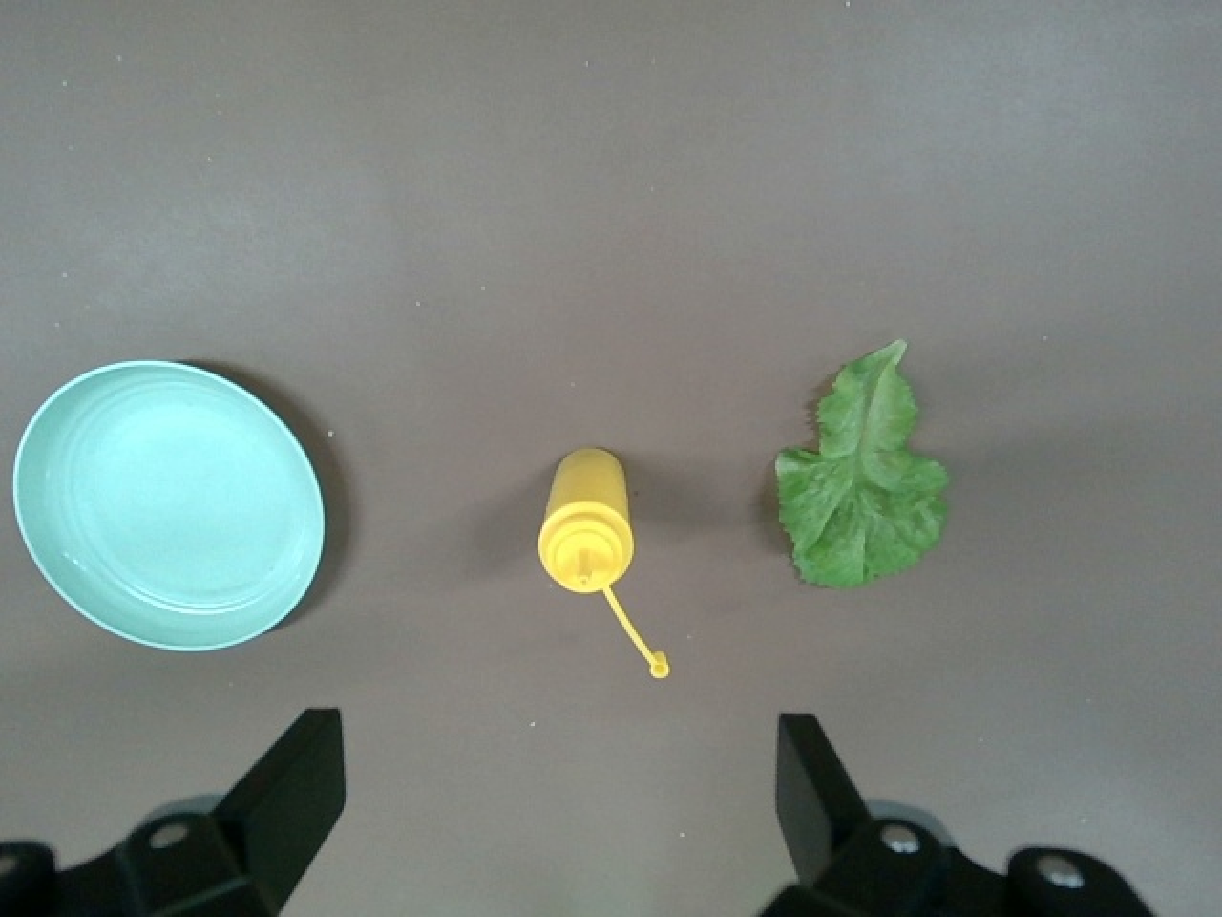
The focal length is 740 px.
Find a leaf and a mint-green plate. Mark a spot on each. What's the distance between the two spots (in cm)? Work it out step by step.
Leaf: at (863, 507), depth ≈ 50.1 cm
Mint-green plate: at (167, 497), depth ≈ 49.5 cm
Offset across the image ≈ 47.2 cm
Depth offset = 50.1 - 49.5 = 0.6 cm
Straight-line distance = √(offset across the image² + depth offset²) = √(47.2² + 0.6²) = 47.2 cm
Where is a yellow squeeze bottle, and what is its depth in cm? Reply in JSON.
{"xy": [587, 530], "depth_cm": 35.7}
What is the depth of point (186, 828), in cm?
10.8
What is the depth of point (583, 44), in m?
0.44
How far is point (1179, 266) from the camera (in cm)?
47.3
